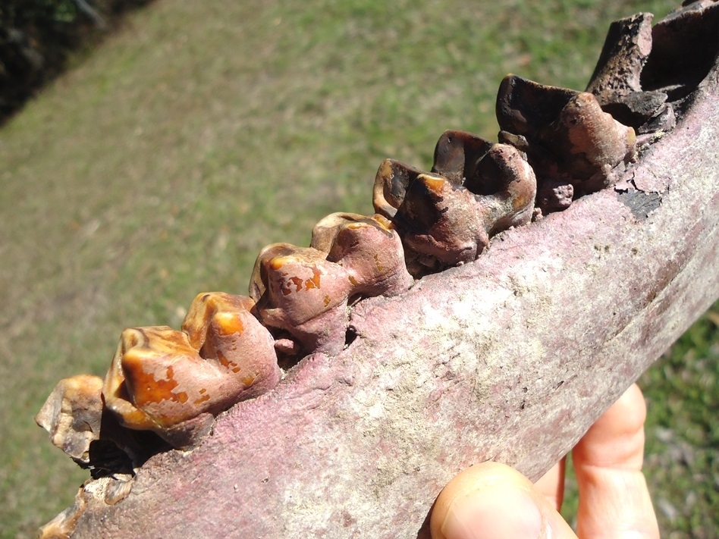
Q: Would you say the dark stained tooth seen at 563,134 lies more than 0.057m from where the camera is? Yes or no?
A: yes
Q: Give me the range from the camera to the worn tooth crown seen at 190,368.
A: 0.107m
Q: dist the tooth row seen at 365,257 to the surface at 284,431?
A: 0.028m
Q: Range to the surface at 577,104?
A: 0.123m
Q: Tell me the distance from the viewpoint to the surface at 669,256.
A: 0.129m
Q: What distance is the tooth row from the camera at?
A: 0.115m
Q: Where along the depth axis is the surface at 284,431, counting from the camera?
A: 0.113m
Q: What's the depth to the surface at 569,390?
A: 0.130m
